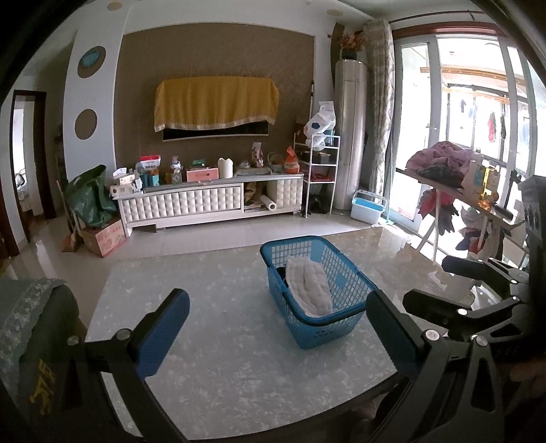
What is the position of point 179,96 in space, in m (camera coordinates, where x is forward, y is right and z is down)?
(1.414, -0.829, -1.131)

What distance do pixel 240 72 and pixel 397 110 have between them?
1.61 metres

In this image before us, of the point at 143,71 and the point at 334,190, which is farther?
the point at 334,190

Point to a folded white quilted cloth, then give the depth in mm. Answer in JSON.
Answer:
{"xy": [312, 288], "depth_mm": 414}

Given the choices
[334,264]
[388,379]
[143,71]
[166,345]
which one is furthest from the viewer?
[143,71]

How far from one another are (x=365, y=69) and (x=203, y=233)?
2.23 m

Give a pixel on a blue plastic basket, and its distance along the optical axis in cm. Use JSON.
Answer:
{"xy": [344, 327], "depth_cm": 37.5}

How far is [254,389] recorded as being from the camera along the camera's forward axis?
29.1cm

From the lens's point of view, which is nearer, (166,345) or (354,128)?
(166,345)

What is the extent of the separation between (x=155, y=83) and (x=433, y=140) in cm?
257.5

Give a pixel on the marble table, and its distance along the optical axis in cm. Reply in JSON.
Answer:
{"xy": [218, 361], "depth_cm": 34.0}

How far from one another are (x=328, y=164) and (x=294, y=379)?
6.020 feet

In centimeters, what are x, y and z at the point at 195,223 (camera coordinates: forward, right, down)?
(176.3, -71.0, -3.4)

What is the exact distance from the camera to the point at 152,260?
613mm

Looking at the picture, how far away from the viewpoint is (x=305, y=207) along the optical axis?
2.01 metres

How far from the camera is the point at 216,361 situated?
339 millimetres

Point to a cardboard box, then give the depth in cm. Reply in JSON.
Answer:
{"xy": [104, 240], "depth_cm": 120.7}

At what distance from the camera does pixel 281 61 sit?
1.59 meters

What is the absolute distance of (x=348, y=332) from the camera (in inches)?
15.82

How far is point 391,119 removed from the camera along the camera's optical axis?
1.66 metres

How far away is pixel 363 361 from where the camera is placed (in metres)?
0.34
